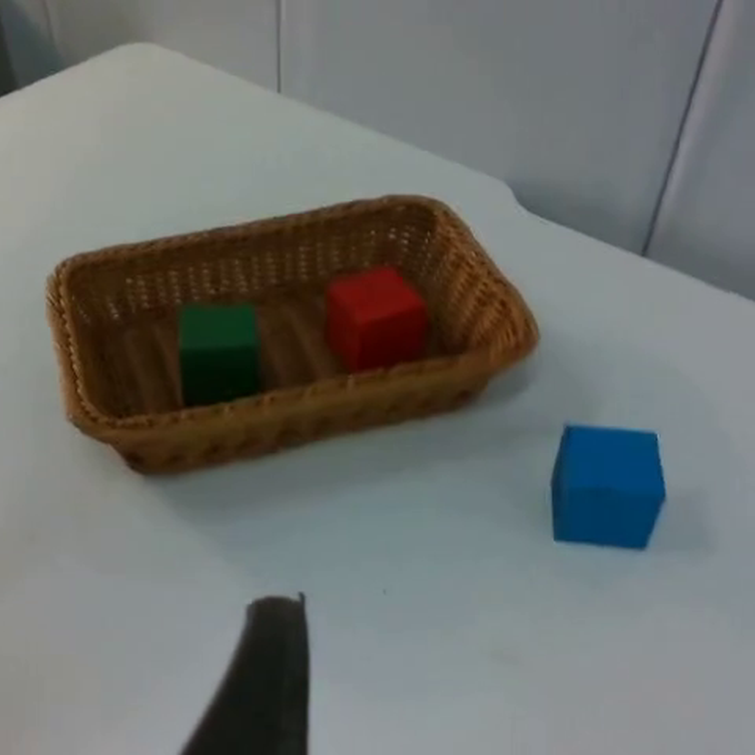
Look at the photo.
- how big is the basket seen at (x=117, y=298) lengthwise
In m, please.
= 0.290
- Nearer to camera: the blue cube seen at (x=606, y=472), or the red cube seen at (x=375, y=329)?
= blue cube
